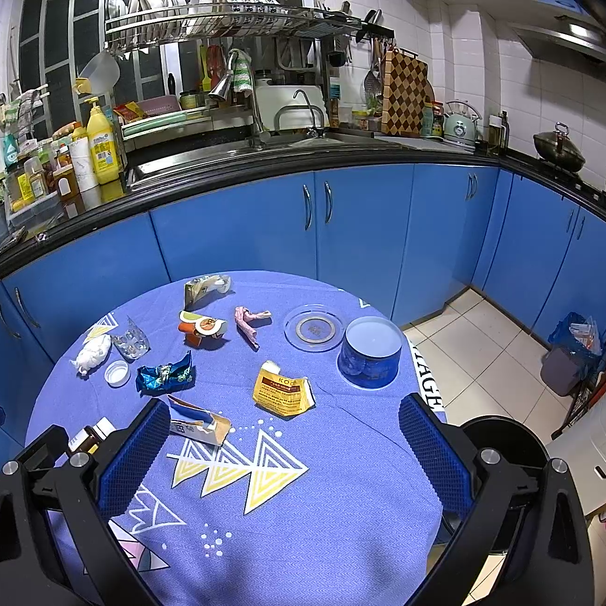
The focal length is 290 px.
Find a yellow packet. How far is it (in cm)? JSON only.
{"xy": [283, 396], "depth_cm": 29.5}
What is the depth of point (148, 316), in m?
0.46
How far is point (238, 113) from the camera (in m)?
0.87
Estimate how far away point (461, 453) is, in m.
0.07
